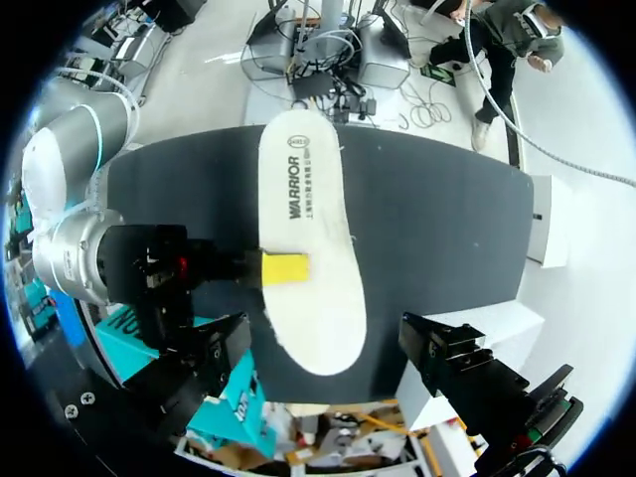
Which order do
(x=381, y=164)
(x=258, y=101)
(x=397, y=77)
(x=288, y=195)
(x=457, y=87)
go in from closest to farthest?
1. (x=288, y=195)
2. (x=381, y=164)
3. (x=397, y=77)
4. (x=258, y=101)
5. (x=457, y=87)

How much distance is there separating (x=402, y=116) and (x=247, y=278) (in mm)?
1253

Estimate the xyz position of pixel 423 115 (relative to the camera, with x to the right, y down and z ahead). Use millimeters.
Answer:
(605, -780, 996)

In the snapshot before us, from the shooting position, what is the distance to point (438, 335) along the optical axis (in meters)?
0.068

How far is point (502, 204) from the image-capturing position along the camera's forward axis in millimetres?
383

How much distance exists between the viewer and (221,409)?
0.857 ft

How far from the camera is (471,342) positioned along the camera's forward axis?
54mm

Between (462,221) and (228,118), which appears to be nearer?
(462,221)

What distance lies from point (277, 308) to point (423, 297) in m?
0.363

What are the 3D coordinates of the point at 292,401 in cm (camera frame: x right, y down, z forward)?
(-8.7, 43.5, 45.6)

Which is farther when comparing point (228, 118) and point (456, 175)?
point (228, 118)

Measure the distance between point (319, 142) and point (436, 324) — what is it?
150mm

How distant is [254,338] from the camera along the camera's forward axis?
1.318ft

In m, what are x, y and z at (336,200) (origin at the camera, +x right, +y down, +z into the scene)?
(0.010, -0.035, 0.164)

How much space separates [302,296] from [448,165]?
392mm

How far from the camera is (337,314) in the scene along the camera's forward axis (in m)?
0.170

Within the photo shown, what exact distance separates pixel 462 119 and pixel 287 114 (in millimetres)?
1497

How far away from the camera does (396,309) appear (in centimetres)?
41.0

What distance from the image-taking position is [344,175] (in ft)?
1.136

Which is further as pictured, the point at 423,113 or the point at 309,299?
the point at 423,113

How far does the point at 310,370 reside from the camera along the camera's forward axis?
6.64 inches

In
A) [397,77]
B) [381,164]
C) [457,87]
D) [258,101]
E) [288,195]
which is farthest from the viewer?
[457,87]

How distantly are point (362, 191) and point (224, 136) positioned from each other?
271mm
